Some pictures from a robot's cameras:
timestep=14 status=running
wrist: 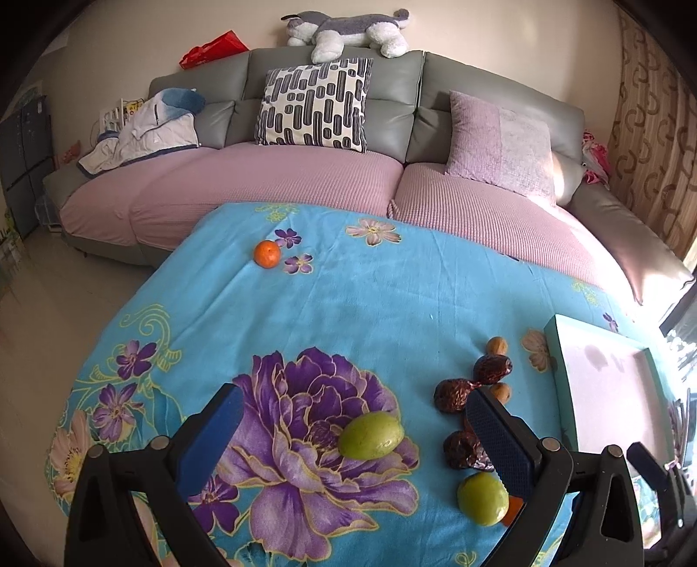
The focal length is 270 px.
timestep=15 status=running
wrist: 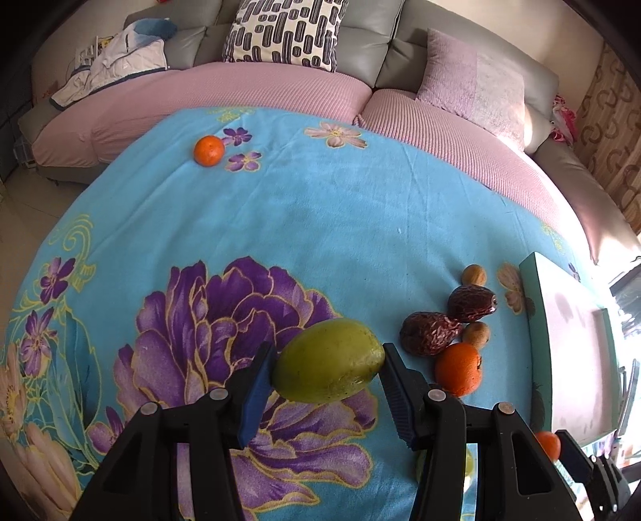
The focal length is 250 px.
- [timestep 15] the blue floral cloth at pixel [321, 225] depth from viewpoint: 0.21 m.
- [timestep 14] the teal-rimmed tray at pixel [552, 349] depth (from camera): 0.27 m.
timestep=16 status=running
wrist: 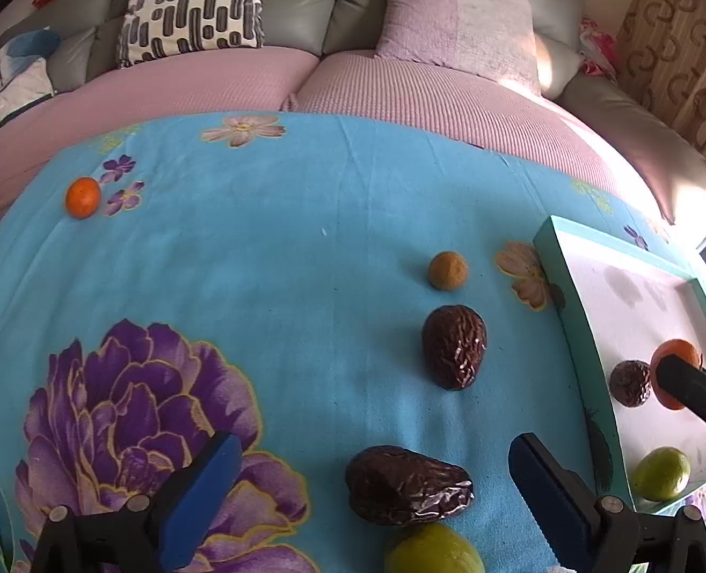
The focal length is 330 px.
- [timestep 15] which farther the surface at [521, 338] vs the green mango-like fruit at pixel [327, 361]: The surface at [521, 338].
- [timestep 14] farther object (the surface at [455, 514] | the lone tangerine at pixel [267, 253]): The lone tangerine at pixel [267, 253].
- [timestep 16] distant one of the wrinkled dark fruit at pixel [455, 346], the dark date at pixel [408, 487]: The wrinkled dark fruit.
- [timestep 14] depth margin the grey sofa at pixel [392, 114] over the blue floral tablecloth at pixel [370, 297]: 0.48 m.
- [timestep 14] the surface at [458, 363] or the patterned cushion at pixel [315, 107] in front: The surface at [458, 363].
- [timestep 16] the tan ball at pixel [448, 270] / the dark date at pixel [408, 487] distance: 0.13 m.
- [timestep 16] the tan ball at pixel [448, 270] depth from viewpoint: 0.20 m.
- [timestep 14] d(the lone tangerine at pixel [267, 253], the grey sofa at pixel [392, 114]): 0.84 m.
